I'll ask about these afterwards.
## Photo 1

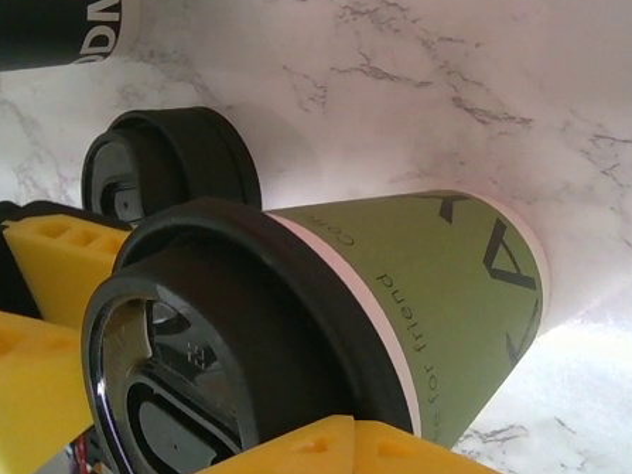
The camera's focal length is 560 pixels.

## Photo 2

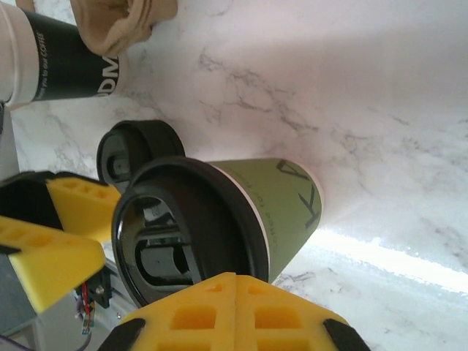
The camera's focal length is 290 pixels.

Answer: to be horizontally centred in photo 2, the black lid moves right.
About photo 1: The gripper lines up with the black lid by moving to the left.
